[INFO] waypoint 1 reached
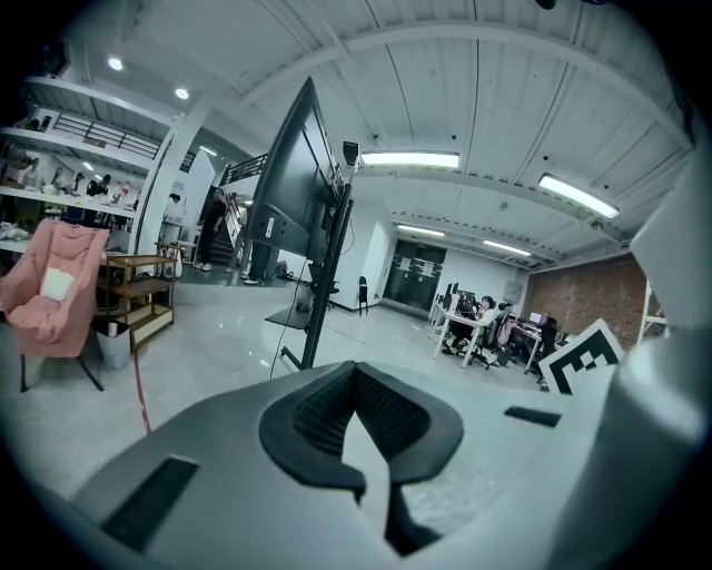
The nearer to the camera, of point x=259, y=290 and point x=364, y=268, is point x=259, y=290.
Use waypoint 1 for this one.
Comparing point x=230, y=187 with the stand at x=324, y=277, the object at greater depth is point x=230, y=187.
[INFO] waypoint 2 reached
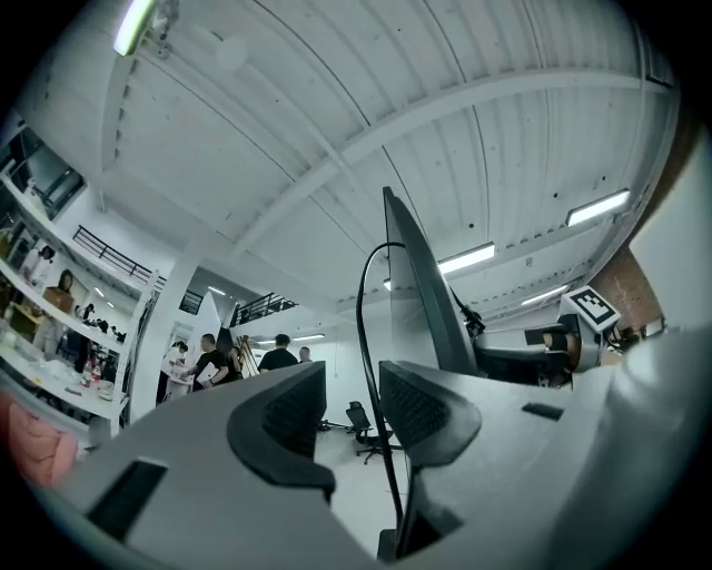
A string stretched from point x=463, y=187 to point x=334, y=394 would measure 4.44 m.
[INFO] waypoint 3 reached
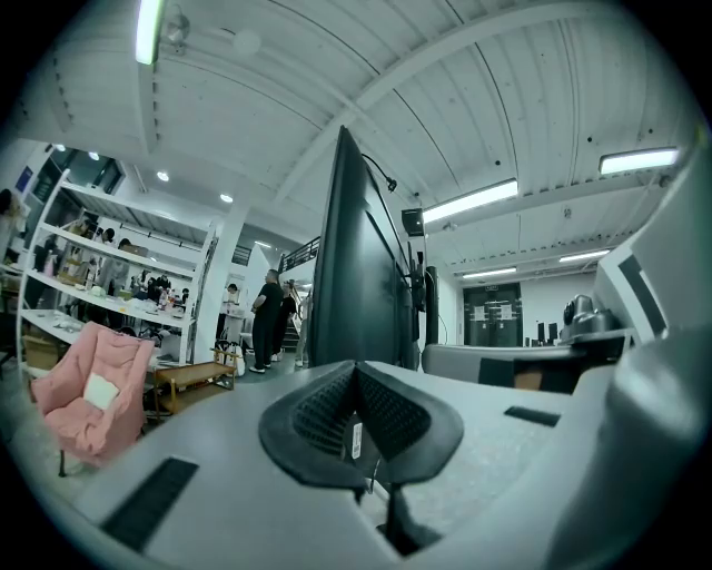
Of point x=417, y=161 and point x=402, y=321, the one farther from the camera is point x=417, y=161.
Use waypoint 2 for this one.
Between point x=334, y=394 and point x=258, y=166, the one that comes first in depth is point x=258, y=166.
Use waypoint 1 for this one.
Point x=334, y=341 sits 2.24 m from the camera.
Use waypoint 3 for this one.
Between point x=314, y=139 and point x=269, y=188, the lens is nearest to point x=314, y=139.
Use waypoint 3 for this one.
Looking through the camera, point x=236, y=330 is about 3.14 m away.
